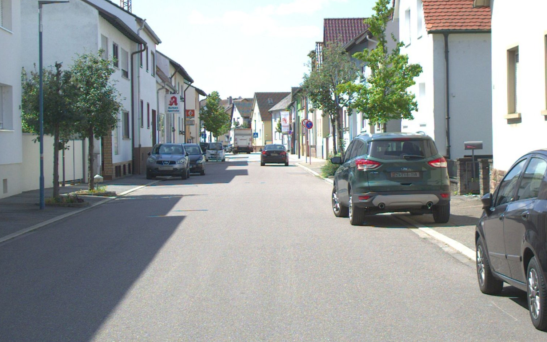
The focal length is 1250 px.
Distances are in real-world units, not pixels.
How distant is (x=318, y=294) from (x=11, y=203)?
19.3m

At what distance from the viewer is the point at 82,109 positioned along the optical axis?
31.4 metres

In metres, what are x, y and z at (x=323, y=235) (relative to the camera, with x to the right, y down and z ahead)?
(0.80, 1.03, 20.03)

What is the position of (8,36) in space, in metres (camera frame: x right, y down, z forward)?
(-7.05, -3.55, 33.04)

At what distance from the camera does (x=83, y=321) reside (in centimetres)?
1070

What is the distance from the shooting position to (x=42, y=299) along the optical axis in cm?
1239

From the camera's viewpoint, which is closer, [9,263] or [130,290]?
[130,290]

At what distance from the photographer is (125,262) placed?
53.2 ft

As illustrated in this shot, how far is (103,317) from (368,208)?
12.1 m

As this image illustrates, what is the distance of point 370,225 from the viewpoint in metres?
22.7

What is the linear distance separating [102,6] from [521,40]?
25.3m

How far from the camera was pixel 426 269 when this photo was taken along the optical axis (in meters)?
15.3

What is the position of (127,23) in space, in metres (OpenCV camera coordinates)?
(-5.96, -5.97, 50.69)

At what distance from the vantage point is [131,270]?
14978 millimetres

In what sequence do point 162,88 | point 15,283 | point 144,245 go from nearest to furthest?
point 15,283, point 144,245, point 162,88

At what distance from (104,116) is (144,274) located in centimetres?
2351

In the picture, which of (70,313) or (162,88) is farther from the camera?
(162,88)

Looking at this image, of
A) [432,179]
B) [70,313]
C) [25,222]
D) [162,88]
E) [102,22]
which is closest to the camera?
[70,313]

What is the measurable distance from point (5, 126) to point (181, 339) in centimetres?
2385

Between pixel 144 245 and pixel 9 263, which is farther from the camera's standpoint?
pixel 144 245

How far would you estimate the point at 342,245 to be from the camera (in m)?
18.5

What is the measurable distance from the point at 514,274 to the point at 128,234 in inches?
362

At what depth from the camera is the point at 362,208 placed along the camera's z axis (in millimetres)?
23143
